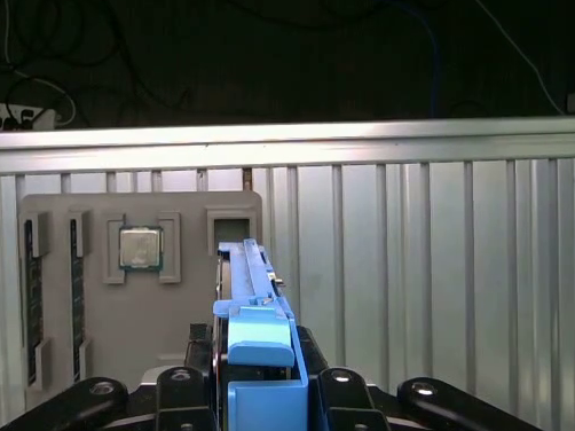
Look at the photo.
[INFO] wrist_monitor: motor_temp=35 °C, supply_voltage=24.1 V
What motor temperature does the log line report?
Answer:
35 °C
What does the processor chip @ (139, 248) measure across? In cm, please. Digits only.
Answer:
3.5
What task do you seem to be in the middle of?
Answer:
I seem to be handling computer parts, probably picking them from or placing them in the grey holder.
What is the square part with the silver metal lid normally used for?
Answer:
It is a processor, used to carry out a computer's calculations and instructions.
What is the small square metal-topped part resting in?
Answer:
The grey holder
